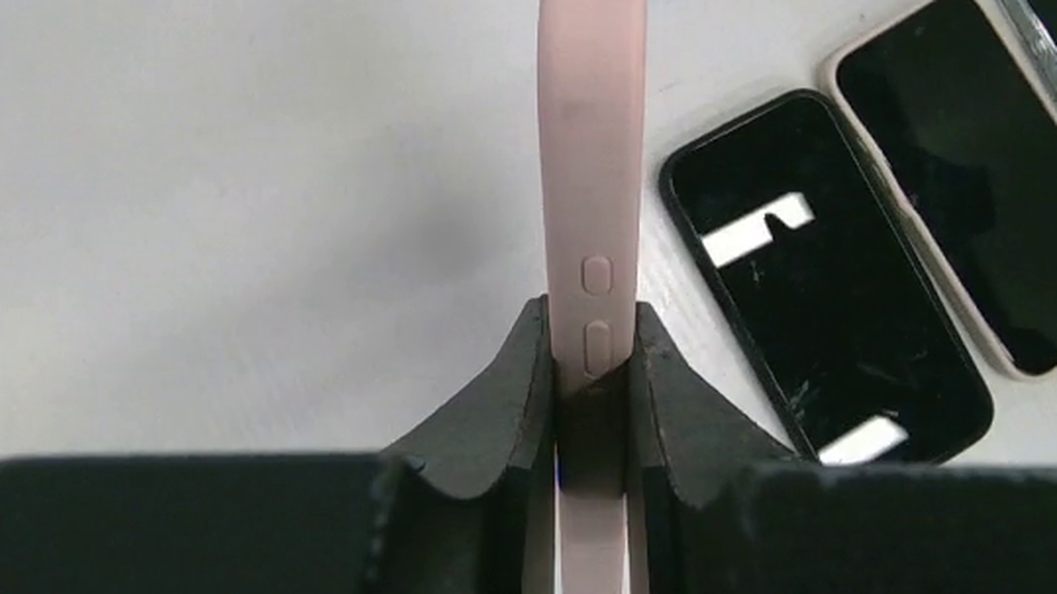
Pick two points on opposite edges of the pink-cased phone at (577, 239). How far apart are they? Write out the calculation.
Actual size ≈ 1.1 cm
Edge pixels: (545, 239), (635, 241)
Size in pixels = √((635 - 545)² + (241 - 239)²) = 90 px
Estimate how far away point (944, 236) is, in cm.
29.4
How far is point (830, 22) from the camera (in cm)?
30.7
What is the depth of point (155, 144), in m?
0.28
